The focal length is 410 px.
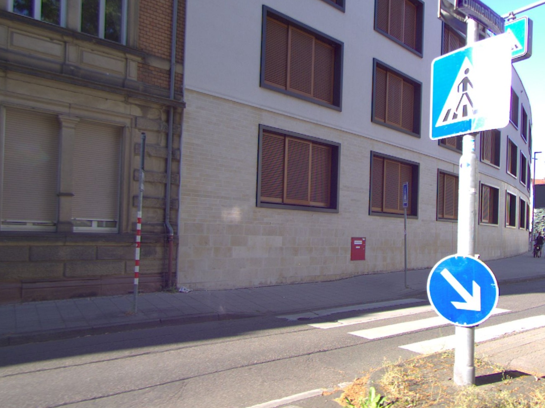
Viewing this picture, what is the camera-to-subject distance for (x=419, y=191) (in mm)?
15337

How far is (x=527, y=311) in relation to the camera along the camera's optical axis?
7.17 meters

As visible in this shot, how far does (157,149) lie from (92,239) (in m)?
2.25

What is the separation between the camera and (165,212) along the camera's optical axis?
30.4ft

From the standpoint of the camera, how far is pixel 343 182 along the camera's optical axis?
12.5 metres

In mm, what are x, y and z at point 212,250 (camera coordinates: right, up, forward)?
(-1405, -1073, 9830)

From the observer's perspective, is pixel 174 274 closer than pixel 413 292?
Yes

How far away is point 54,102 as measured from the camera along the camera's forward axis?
826 centimetres

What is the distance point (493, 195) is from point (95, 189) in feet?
65.2

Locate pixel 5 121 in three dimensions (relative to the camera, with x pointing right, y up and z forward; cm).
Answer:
(-486, 145, 802)

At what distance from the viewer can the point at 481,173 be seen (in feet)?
64.3

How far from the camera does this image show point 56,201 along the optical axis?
8223 millimetres

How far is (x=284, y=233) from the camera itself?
11.2 metres

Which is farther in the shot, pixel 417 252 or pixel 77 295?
pixel 417 252

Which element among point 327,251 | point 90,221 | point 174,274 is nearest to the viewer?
point 90,221

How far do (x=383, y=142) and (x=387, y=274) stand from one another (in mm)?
4486

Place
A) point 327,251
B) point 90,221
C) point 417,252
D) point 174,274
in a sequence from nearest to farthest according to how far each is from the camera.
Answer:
point 90,221 < point 174,274 < point 327,251 < point 417,252

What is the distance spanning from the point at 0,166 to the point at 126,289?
3.15m

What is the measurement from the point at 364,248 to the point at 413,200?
133 inches

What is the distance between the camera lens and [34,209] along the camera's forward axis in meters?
8.19

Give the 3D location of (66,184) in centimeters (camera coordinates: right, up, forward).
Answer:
(-394, 36, 830)

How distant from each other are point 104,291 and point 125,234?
6.44 ft
